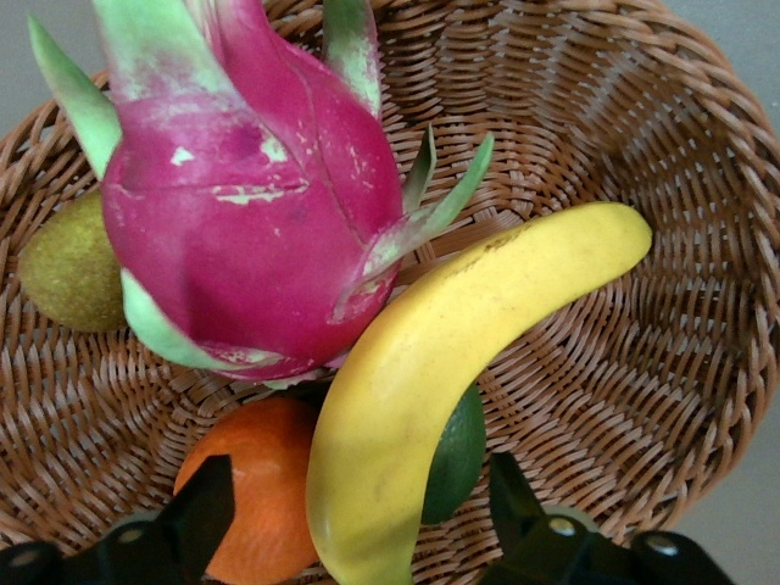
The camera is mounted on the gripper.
**If a zoomed-in crop is centered on the orange fruit @ (266, 547) and I want it on the green fruit @ (68, 267) instead, which way do I slide the crop, right or left?**
left

**If the camera image were flipped horizontally, on which side of the banana would the green fruit @ (68, 267) appear, left or right?**
right

**If I want to set a napkin beside the orange fruit @ (266, 547) on the side facing the banana, which side of the orange fruit @ (266, 547) is that in the image, right or left?**
right

**If the dragon fruit @ (261, 216) and the green fruit @ (68, 267) swapped places, would the dragon fruit @ (261, 216) end up farther from the camera than it is now?**
yes

**If the photo were a map with north at the top, would the banana be south of the dragon fruit @ (261, 216)?**
yes

